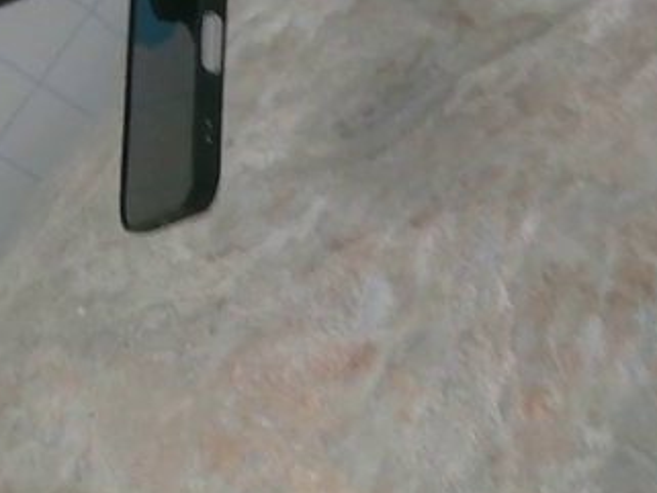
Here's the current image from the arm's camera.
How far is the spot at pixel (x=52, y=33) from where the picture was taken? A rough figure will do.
Approx. 26 inches

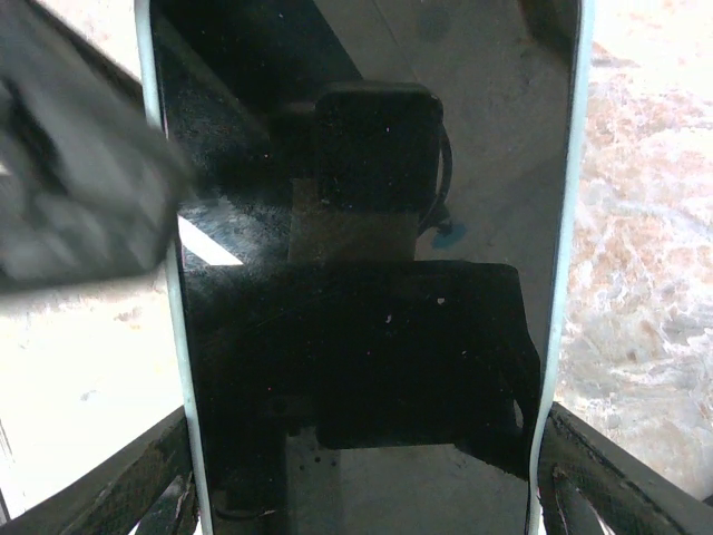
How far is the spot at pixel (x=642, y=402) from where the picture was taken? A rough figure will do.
Approx. 9 inches

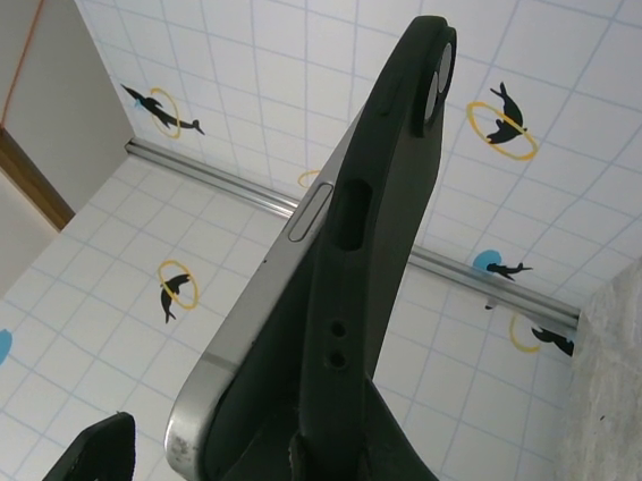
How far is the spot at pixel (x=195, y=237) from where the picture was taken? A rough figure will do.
Approx. 35 inches

